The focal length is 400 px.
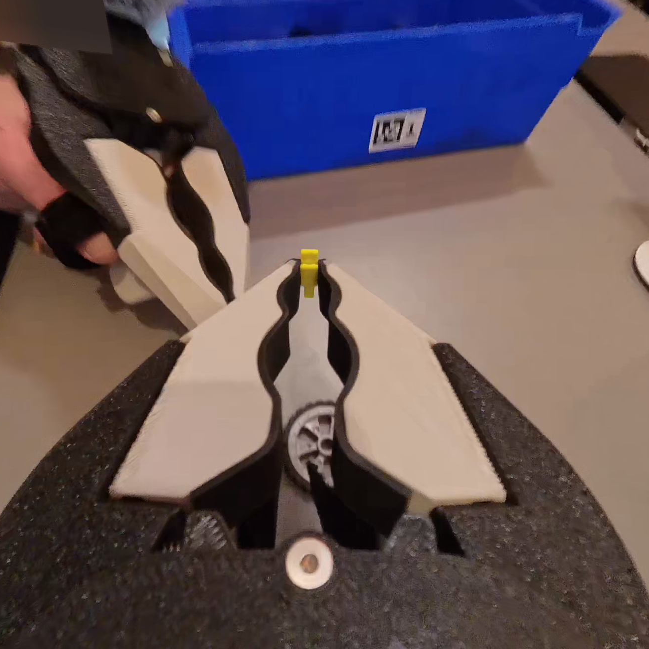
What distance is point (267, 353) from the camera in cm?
9.4

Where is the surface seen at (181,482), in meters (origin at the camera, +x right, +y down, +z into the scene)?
(-0.023, 0.025, 0.065)

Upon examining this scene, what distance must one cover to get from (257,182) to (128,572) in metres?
0.29

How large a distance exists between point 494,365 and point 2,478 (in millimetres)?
258

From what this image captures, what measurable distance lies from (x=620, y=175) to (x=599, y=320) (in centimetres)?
15.9

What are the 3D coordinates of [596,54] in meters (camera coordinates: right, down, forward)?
(0.303, -0.303, 0.444)

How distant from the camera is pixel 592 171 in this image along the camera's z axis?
33.5cm

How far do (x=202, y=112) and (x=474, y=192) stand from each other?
215 mm

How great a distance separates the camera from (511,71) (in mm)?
274

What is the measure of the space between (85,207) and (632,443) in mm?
287

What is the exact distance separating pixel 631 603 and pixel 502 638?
21 millimetres

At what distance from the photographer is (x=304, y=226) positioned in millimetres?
283

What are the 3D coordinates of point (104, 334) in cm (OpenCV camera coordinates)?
(-12.8, 0.5, 22.8)

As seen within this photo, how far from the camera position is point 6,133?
0.538 ft

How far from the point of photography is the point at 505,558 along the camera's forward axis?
2.29 inches

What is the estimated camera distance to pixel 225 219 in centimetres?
18.2

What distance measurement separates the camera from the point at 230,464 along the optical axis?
68mm

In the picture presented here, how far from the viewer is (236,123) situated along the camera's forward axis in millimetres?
252
